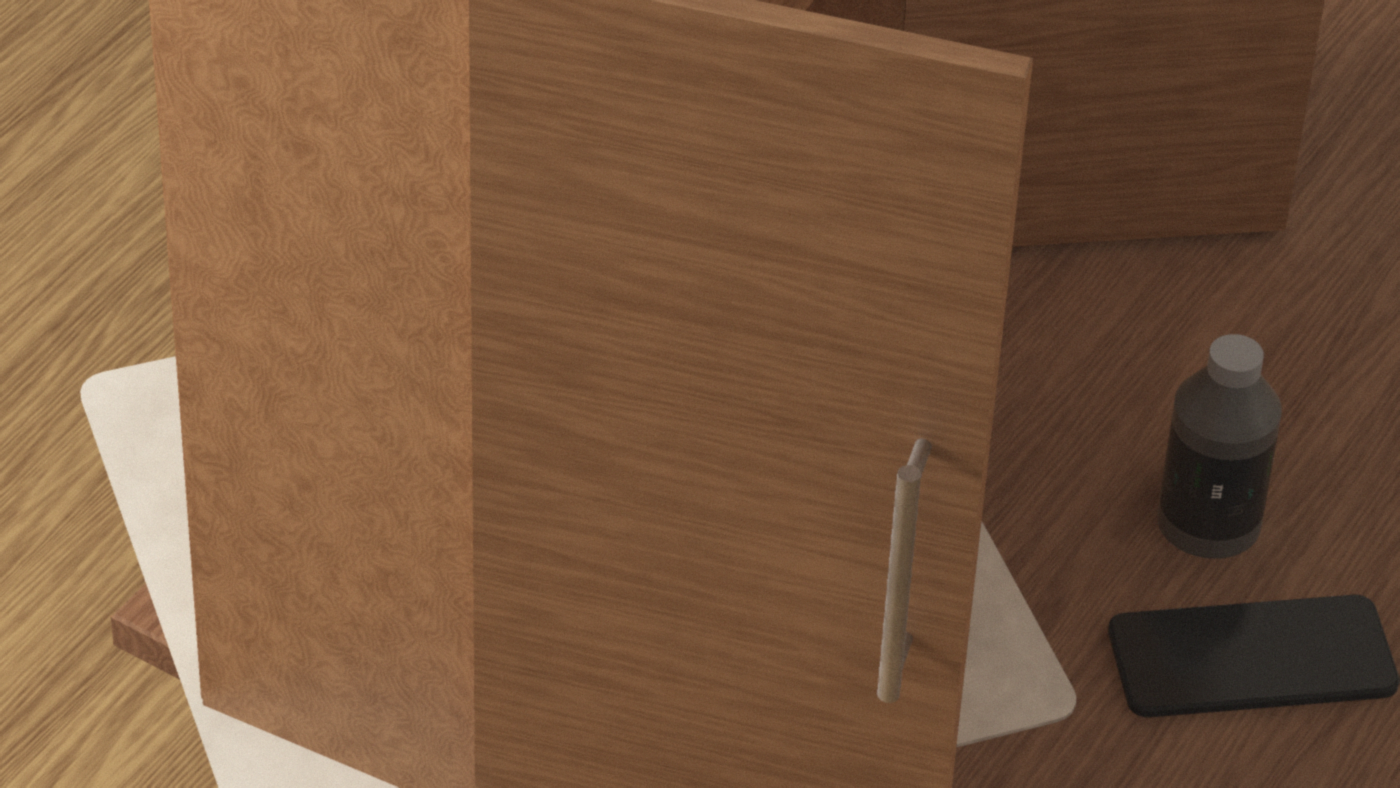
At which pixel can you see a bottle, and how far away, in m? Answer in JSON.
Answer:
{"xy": [1220, 453], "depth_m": 2.423}

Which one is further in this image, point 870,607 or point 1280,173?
point 1280,173

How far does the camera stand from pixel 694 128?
1925 mm

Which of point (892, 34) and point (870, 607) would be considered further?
point (870, 607)

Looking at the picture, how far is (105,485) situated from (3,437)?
10.7 centimetres

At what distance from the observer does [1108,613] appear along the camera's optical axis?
244.9 cm

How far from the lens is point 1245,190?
264.9 centimetres

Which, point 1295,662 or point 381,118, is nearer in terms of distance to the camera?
point 381,118

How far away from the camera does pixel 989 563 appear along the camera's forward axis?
8.105 ft

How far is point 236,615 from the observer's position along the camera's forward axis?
2307 millimetres

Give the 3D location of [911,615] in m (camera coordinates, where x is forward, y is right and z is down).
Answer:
(2.101, 0.103, 0.108)

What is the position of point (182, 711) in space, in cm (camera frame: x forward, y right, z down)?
(347.9, -41.7, 25.6)

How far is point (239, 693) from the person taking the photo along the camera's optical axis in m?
2.35

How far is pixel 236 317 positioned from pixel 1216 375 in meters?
0.58

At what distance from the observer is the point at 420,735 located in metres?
2.30

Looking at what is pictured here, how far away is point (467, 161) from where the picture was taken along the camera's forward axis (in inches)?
78.50

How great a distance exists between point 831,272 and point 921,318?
0.05m

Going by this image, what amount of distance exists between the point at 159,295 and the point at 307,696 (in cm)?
154.7
